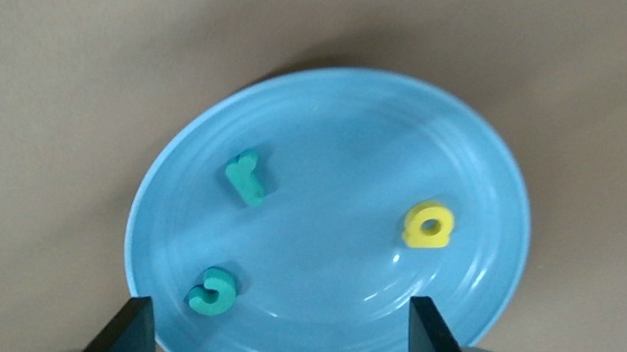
Question: hand lined up w/ the blue plate at [355, 145] to within 50 millimetres?
A: Yes
B: No
Answer: B

Question: Quick check: fingertips to the blue plate at [355, 145], along the approach axis, how far?
A: 54 millimetres
B: 286 millimetres
C: 164 millimetres
D: 94 millimetres
Answer: A

